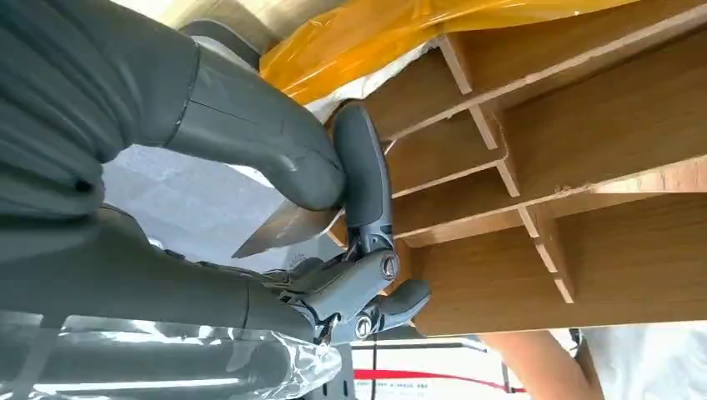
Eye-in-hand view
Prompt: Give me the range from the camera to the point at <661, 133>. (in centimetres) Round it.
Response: 13cm

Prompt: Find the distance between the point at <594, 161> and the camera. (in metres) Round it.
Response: 0.14m

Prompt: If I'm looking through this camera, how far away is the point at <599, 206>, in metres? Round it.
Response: 0.20m

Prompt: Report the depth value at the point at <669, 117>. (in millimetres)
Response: 129mm

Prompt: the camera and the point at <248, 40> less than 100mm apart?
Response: No

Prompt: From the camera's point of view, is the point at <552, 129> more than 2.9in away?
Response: Yes

